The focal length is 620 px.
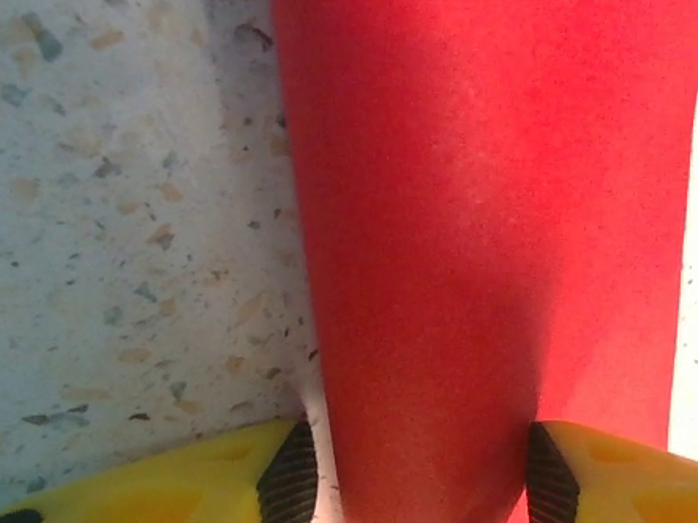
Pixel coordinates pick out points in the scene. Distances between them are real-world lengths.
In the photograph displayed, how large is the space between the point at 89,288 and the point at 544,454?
2.39 inches

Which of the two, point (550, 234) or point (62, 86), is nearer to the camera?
point (62, 86)

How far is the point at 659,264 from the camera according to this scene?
0.369 ft

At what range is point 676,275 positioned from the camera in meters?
0.12

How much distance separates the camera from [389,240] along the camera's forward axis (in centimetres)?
7.2

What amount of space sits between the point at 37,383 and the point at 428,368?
0.05 m

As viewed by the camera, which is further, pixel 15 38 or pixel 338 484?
pixel 338 484

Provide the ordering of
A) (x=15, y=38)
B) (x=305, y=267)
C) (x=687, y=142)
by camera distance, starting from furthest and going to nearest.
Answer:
(x=687, y=142) → (x=305, y=267) → (x=15, y=38)

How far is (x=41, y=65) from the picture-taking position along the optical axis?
0.212 ft

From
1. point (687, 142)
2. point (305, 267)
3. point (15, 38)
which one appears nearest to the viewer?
point (15, 38)

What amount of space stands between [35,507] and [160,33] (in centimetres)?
5.2

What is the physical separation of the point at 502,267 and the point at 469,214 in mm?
11

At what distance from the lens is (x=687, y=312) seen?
13.2 centimetres

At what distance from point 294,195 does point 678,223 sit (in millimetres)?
78

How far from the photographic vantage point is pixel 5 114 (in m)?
0.07

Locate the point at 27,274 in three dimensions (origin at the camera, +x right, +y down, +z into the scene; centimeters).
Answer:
(-3.5, 0.1, 7.1)

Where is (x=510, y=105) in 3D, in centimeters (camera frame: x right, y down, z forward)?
(2.0, -2.0, 7.4)

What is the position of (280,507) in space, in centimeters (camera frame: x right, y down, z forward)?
(-0.8, 3.1, 8.0)

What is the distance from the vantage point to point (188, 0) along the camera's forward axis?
0.07 meters

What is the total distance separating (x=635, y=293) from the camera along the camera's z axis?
4.32 inches

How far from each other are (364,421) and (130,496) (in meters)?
0.03

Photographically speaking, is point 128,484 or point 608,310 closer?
point 128,484

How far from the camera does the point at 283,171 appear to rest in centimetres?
8.0
